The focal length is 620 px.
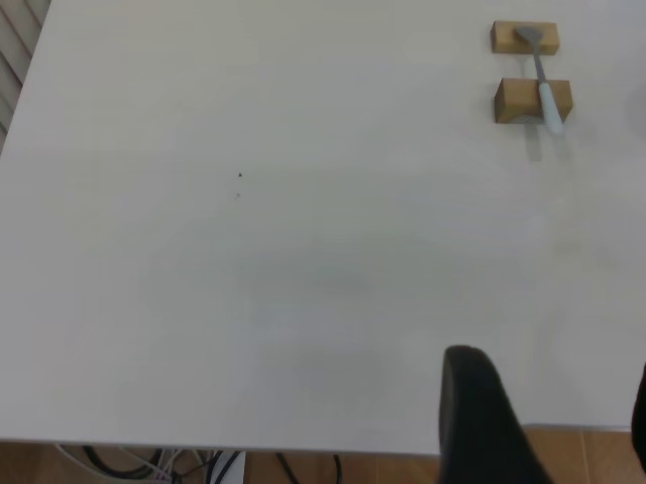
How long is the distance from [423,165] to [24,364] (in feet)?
1.21

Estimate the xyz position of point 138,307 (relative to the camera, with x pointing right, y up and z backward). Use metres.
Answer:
(-0.154, -0.047, -0.502)

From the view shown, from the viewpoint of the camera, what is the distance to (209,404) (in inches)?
18.41

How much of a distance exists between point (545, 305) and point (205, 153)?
1.062ft

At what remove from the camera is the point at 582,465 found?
1304 millimetres

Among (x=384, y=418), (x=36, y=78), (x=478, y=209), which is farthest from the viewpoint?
(x=36, y=78)

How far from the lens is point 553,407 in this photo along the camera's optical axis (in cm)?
46.6

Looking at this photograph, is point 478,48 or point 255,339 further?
point 478,48

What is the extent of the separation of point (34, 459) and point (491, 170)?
133.4 cm

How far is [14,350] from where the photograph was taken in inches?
19.14

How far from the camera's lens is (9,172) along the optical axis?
558mm

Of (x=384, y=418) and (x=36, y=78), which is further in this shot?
(x=36, y=78)

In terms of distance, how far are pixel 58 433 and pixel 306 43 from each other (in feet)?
1.38

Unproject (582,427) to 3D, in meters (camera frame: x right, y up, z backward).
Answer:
(0.187, -0.132, -0.462)

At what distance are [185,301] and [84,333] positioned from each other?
3.18 inches

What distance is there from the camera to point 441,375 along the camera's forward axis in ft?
0.36

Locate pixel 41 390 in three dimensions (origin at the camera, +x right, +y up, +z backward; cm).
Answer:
(-21.8, -10.7, -47.3)

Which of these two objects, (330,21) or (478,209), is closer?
(478,209)

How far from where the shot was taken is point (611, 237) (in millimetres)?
529

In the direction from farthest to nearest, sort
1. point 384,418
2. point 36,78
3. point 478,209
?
point 36,78
point 478,209
point 384,418

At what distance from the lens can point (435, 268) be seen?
0.52 metres

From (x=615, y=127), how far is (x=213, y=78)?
382 mm

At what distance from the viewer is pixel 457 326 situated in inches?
19.45
